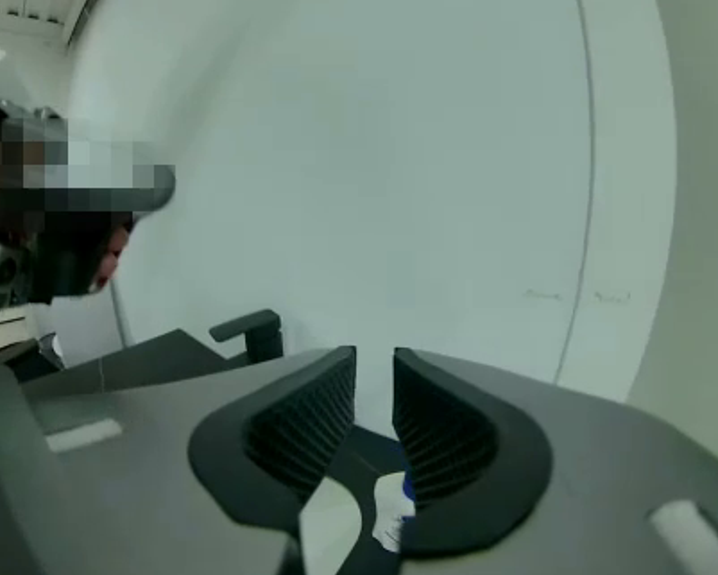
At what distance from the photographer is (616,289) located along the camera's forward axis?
0.696 feet

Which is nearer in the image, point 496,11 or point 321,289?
point 496,11

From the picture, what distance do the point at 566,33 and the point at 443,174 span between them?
0.207 m

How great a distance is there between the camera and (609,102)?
0.505 feet

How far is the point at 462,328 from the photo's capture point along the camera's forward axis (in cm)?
31.2

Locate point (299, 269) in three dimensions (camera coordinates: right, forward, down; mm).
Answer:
(-91, 416, -26)

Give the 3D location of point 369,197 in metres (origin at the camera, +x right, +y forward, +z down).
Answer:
(0.012, 0.317, -0.109)

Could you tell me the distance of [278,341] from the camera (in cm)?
42.0

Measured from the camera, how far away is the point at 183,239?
1.922 ft

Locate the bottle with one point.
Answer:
(391, 507)

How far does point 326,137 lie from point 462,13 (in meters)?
0.229

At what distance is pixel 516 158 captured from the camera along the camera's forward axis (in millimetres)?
221

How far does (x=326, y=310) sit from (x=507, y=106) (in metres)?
0.355

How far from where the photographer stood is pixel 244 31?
33.4 cm

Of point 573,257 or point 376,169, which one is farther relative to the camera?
point 376,169

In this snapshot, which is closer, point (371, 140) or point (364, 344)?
point (371, 140)

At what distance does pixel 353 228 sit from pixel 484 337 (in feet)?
0.686

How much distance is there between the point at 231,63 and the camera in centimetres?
36.9
